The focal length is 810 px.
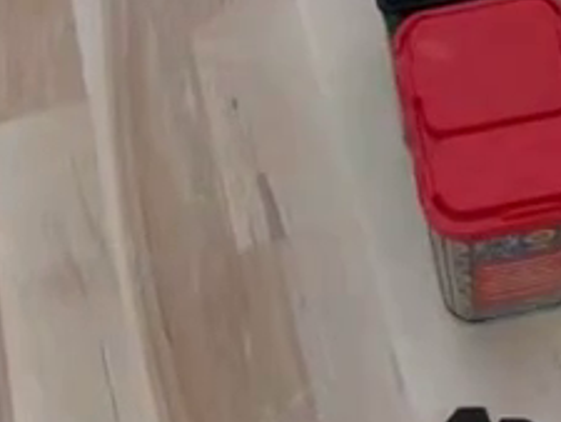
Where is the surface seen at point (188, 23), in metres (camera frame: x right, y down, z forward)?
(-0.034, -0.073, 0.340)

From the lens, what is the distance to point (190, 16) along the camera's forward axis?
1.120ft

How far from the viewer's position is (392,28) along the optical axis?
0.749ft

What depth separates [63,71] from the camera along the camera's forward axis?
0.345m

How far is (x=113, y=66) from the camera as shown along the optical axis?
1.115ft

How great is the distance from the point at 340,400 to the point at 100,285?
0.098m

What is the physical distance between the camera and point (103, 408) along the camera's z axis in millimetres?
282

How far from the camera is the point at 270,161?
1.003 ft

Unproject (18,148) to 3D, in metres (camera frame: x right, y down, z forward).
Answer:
(-0.098, -0.022, 0.334)

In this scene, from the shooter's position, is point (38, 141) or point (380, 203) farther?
point (38, 141)

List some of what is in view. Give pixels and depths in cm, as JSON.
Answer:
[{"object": "red paprika tin", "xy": [494, 151], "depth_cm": 19.6}]

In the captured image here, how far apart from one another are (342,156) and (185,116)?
0.210ft

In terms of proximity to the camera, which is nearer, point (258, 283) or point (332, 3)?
point (258, 283)

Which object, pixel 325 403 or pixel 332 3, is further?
pixel 332 3

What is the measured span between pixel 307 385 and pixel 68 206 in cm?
11.6

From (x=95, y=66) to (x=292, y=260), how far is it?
4.66 inches

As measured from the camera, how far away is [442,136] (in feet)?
0.660

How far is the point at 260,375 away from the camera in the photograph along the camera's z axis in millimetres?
272
